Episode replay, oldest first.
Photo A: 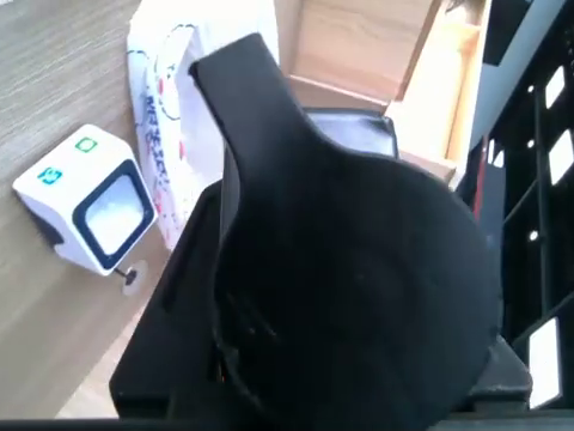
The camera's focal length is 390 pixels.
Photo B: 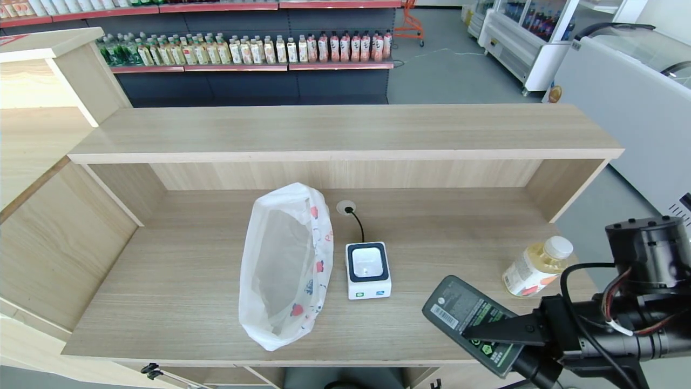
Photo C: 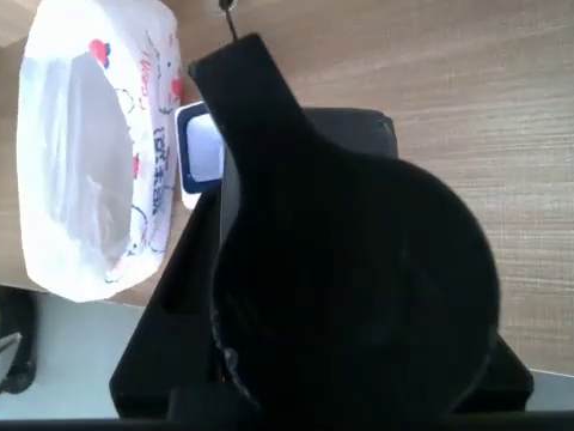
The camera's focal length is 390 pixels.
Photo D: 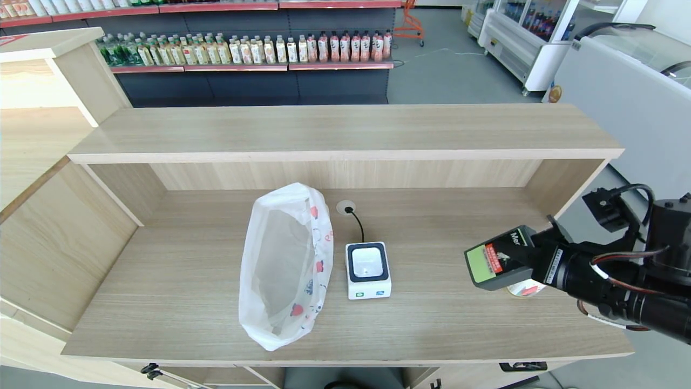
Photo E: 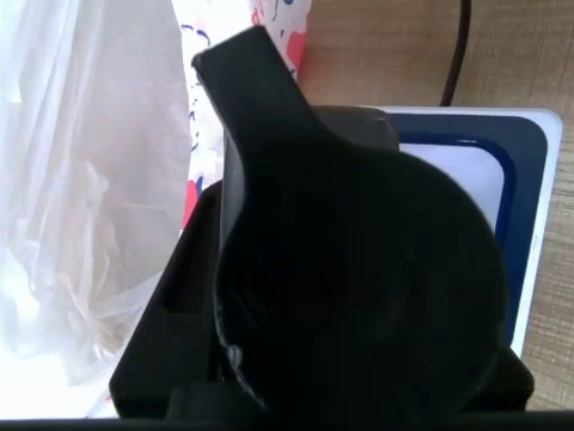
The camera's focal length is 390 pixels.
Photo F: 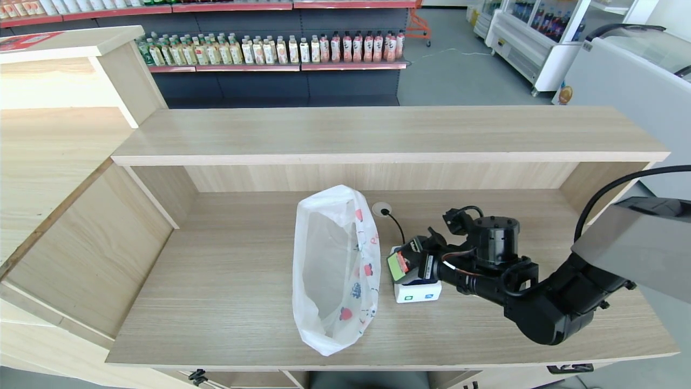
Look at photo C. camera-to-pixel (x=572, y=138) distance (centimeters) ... 30
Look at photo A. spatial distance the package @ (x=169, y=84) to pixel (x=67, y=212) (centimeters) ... 15
